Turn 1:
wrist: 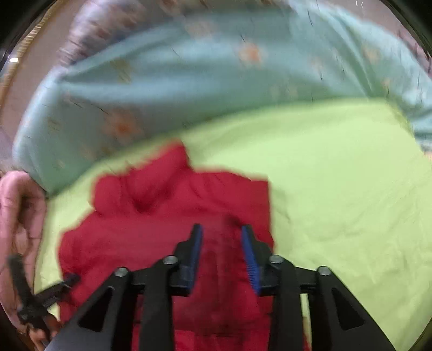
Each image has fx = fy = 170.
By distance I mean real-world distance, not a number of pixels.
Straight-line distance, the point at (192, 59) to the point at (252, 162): 24.0 cm.
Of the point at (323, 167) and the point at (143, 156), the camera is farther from the point at (143, 156).
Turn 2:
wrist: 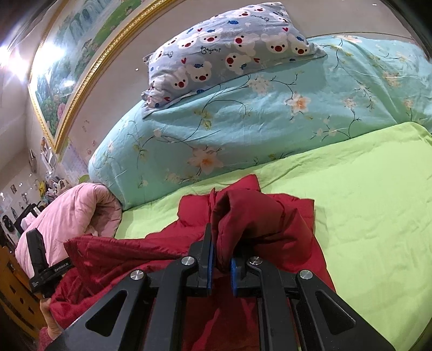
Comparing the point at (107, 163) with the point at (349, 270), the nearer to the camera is the point at (349, 270).
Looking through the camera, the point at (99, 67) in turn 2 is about 56.1 cm away.
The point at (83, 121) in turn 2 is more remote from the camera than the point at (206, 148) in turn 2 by 31.4 cm.
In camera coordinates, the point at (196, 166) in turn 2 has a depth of 55.0 cm.
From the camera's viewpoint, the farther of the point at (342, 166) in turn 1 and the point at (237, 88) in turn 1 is the point at (237, 88) in turn 1.
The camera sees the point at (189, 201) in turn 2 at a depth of 51.9 cm.
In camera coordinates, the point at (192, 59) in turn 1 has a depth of 25.8 cm.
